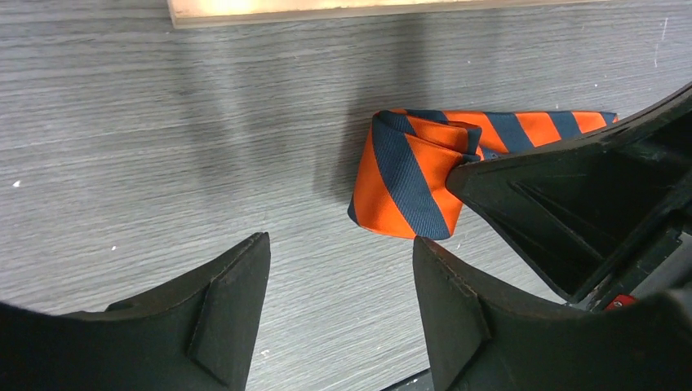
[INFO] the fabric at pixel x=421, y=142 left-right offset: 0.040 m to the right.
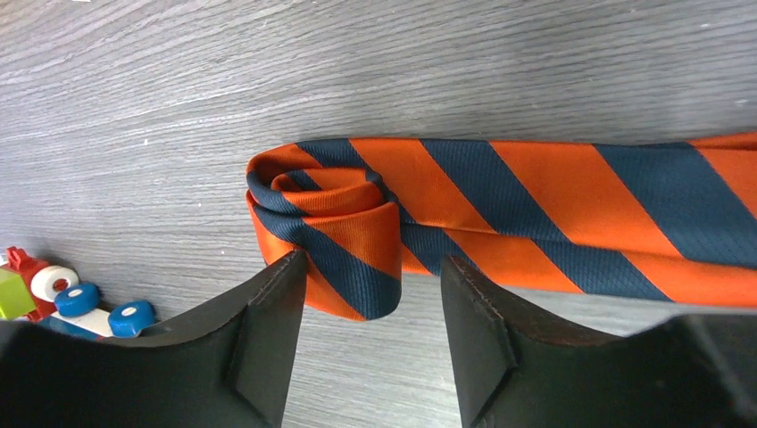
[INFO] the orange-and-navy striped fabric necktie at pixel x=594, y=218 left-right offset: 0.071 m to the right.
